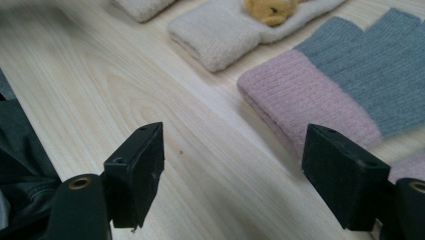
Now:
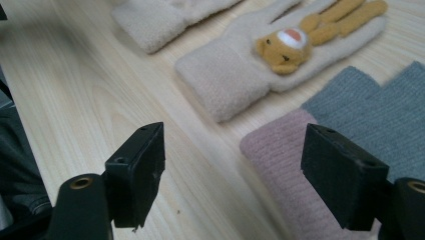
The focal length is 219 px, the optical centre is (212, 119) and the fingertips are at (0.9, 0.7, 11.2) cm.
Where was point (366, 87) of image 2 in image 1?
[350, 32]
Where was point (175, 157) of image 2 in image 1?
[174, 106]
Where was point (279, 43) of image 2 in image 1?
out of view
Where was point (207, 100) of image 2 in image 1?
[203, 49]
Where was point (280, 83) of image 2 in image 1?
[270, 32]
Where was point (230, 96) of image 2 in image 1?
[224, 45]
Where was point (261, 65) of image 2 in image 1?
[251, 19]
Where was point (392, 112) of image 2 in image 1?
[376, 48]
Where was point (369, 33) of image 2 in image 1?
out of view
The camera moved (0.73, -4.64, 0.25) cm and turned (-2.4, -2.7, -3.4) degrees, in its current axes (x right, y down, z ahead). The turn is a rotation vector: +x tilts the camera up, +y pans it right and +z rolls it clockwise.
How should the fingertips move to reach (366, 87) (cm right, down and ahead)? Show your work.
In image 1: (350, 32)
Lens distortion: small
Corrected for the turn = (350, 32) rotated by (2.4, 2.7, 3.4) degrees = (373, 27)
Shift in y = 27 − 87 = -60 px
Pixels from centre = 27 − 119 = -92 px
Depth = (focal length × move down − pixels from centre × move ahead) ÷ shift = (219 × (-4.64) − (-92) × 0.25) ÷ (-60) = (-1016.16 − (-23)) ÷ (-60) = -993.16 ÷ (-60) = 16.6 cm
Right of the camera = (x − centre x) × depth ÷ focal length = (366 − 212) × 16.6 ÷ 219 = 11.7 cm
Down from the camera = (y − centre y) × depth ÷ focal length = (87 − 119) × 16.6 ÷ 219 = -2.4 cm
From the fingertips = (right, down, depth) − fingertips = (11.7, -2.4, 16.6) − (0.9, 0.7, 11.2) = (10.8, -3.1, 5.4) cm
Would closing now pinch that exact spot? no
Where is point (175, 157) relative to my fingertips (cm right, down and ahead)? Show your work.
In image 1: (174, 106)
Lens distortion: small
Corrected for the turn = (174, 106) rotated by (2.4, 2.7, 3.4) degrees = (186, 95)
Shift in y = 95 − 157 = -62 px
Pixels from centre = 95 − 119 = -24 px
Depth = (focal length × move down − pixels from centre × move ahead) ÷ shift = (219 × (-4.64) − (-24) × 0.25) ÷ (-62) = (-1016.16 − (-6)) ÷ (-62) = -1010.16 ÷ (-62) = 16.3 cm
Right of the camera = (x − centre x) × depth ÷ focal length = (175 − 212) × 16.3 ÷ 219 = -2.8 cm
Down from the camera = (y − centre y) × depth ÷ focal length = (157 − 119) × 16.3 ÷ 219 = 2.8 cm
From the fingertips = (right, down, depth) − fingertips = (-2.8, 2.8, 16.3) − (0.9, 0.7, 11.2) = (-3.7, 2.1, 5.1) cm
Would closing now pinch that exact spot? no
